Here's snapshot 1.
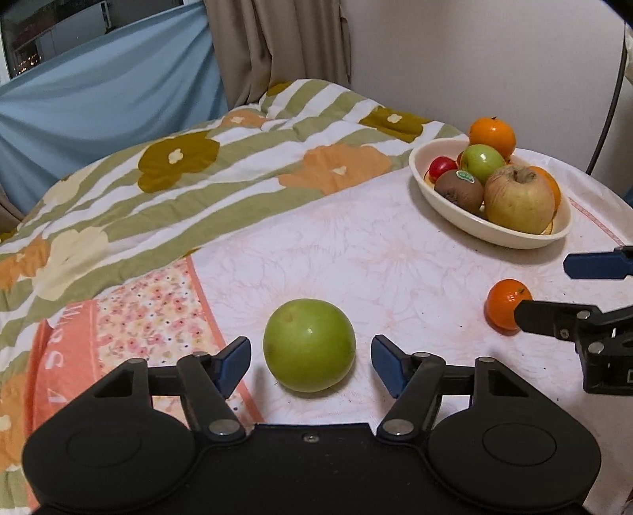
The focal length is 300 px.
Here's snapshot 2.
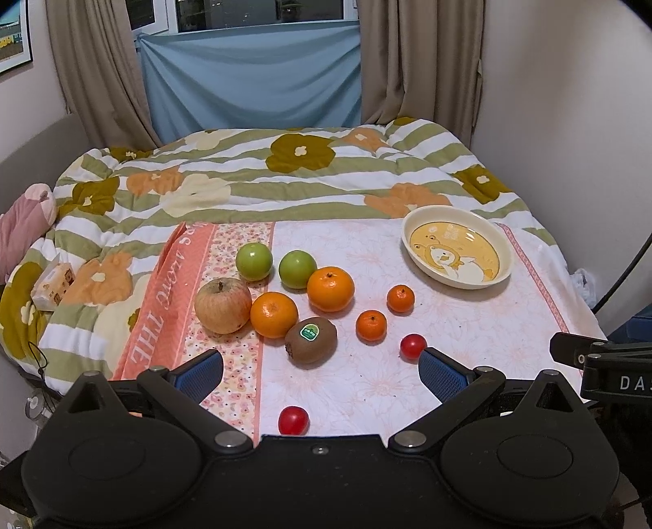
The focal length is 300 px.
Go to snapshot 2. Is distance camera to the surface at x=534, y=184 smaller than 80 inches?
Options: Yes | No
Yes
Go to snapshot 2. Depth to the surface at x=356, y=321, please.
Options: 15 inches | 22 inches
15 inches
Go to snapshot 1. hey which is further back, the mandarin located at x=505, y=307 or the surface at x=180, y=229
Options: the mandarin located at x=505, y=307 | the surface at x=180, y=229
the surface at x=180, y=229
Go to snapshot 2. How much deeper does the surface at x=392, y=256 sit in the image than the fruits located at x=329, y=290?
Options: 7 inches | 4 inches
4 inches
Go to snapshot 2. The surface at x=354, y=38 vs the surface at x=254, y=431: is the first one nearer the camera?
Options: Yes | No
No
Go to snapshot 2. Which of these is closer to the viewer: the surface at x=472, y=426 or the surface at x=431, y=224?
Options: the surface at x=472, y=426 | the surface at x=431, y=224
the surface at x=472, y=426
